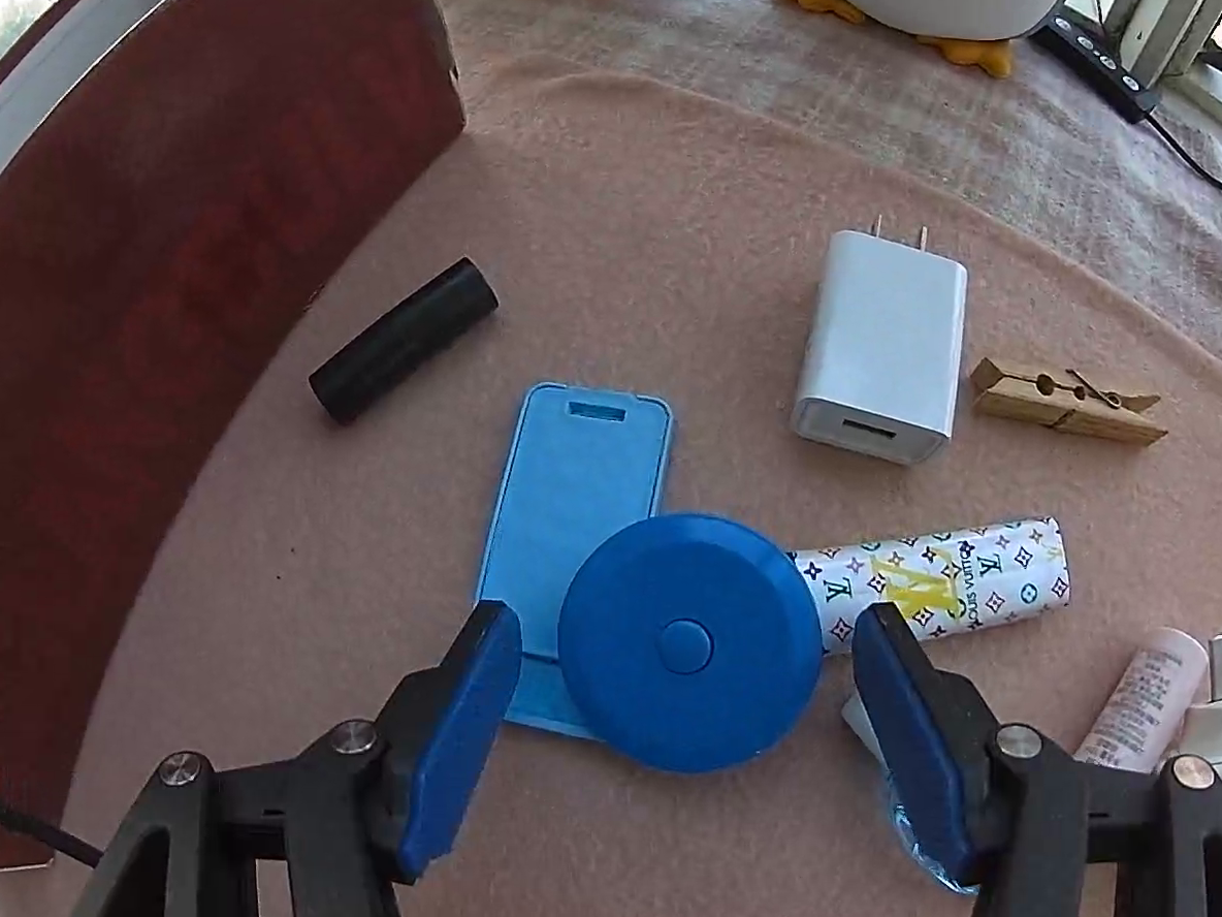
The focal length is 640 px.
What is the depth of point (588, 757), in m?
0.125
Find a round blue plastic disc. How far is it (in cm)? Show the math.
Pixel: (689, 627)
Edges: (561, 664), (817, 621)
Apparent size = sqrt((817 - 561)**2 + (664 - 621)**2) = 260 px
Real size ~ 4.9 cm
Distance from the camera = focal length * real size / apparent size = 640 * 4.9 / 260 = 12.1 cm
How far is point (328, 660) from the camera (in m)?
0.131
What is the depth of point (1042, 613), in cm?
13.4
